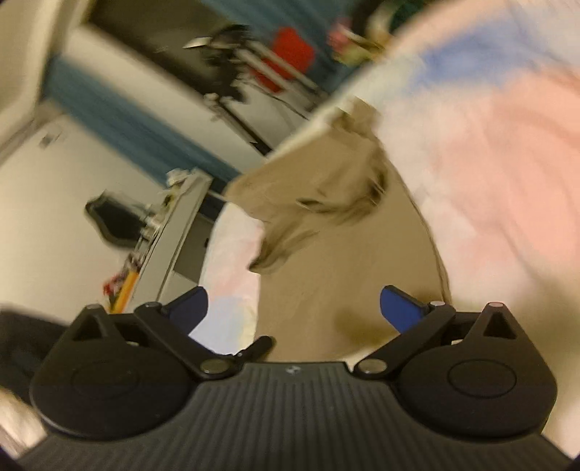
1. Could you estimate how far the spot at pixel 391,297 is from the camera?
11.9 cm, roughly.
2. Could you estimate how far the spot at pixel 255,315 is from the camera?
39.0 cm, roughly.
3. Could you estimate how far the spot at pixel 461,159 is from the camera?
23.0 cm, roughly.
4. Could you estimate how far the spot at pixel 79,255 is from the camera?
125.6 cm, roughly.
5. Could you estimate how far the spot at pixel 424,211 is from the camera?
24.2 cm, roughly.
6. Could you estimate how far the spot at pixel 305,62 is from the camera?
104.2 cm, roughly.
